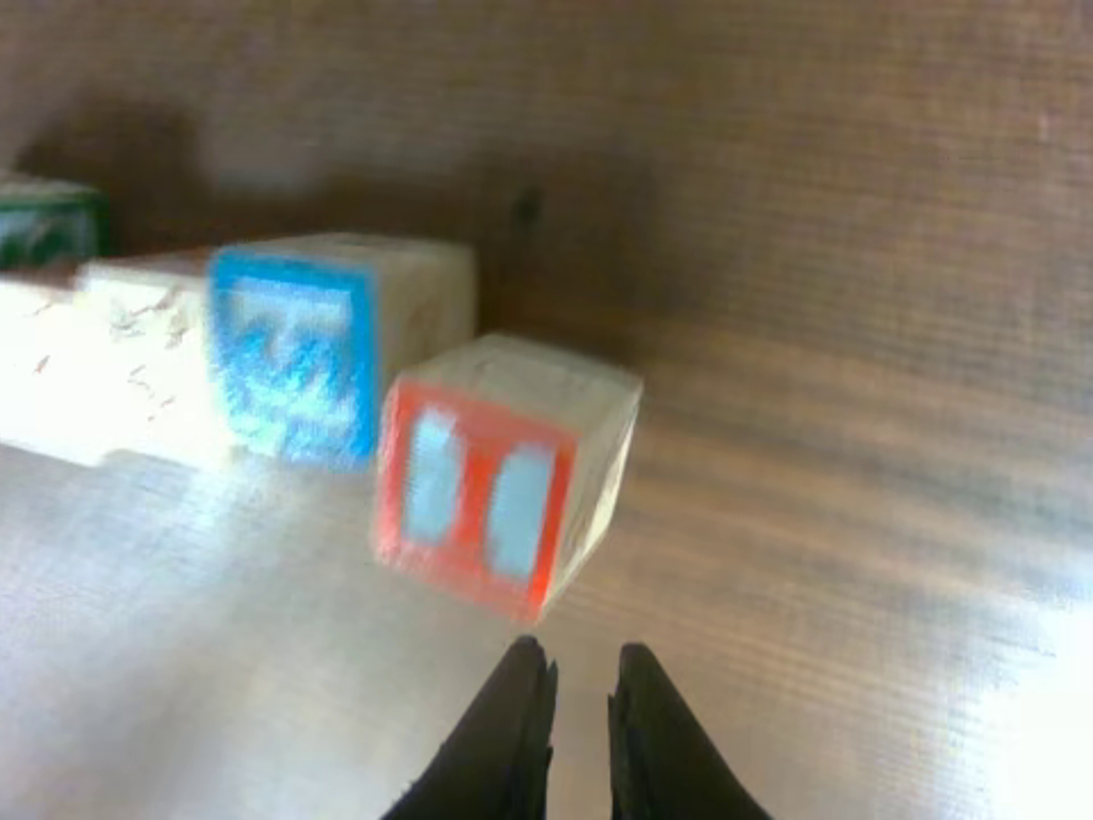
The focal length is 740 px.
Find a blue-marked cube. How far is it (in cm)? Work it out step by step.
Position in the image: (338, 306)
Edge pixels: (212, 351), (440, 351)
Size in the image = 440 - 212 = 228 px
True size ≈ 3.5 cm
Distance from the camera = focal length × true size / size in the image = 740 × 3.5 / 228 = 11.4 cm
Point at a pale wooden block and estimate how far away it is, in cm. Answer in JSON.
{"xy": [508, 413], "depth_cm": 10.0}
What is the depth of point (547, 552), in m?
0.102
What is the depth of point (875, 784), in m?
0.131
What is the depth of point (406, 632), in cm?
16.1
